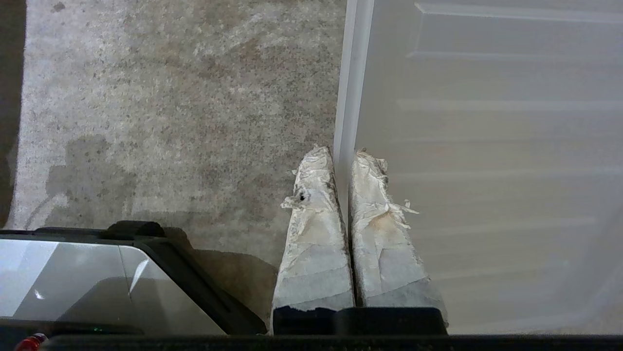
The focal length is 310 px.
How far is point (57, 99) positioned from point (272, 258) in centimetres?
55.3

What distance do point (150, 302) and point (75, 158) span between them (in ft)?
1.469

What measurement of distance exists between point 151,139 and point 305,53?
1.169 ft

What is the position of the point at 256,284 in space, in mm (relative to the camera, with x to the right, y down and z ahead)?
(-109, 206, 604)

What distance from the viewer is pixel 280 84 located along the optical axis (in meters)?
0.625

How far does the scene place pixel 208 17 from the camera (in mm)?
640

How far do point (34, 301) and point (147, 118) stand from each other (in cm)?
37.9

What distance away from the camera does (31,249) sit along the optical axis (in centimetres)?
36.1

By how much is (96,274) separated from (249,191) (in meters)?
0.298

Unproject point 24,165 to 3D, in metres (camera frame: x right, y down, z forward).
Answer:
(-0.593, -0.026, 0.634)

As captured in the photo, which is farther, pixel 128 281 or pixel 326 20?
pixel 326 20

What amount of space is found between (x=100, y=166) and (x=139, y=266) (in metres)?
0.381

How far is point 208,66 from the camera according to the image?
63.3cm

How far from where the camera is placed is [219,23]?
63.9 centimetres

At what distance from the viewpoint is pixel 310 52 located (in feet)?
2.058

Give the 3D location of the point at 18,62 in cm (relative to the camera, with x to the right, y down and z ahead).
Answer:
(-61.7, -24.3, 64.9)

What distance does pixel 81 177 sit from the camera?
0.628 metres

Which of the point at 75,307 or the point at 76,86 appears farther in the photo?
the point at 76,86

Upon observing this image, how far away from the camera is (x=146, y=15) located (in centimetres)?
64.6

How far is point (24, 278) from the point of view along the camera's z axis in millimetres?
361

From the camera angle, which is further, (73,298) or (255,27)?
(255,27)
